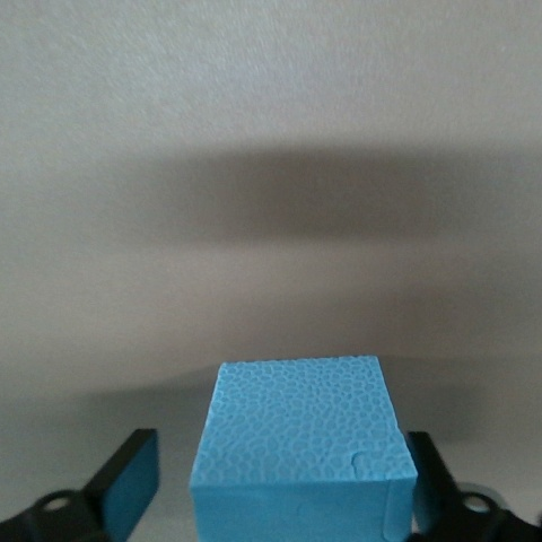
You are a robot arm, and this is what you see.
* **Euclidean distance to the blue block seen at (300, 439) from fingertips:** 0.037 meters
